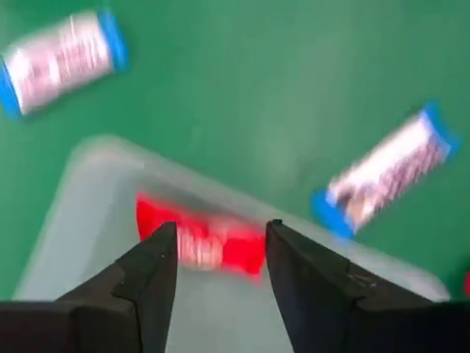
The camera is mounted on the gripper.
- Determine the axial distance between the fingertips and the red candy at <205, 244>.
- 0.062 m
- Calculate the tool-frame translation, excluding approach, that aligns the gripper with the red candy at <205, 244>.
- left: 0.004 m, down: 0.042 m
